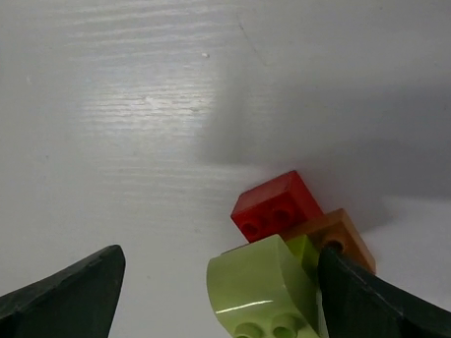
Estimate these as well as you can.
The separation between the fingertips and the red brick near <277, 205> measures 34 millimetres.
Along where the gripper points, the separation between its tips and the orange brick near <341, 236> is 10 millimetres.
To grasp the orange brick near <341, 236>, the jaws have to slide right.
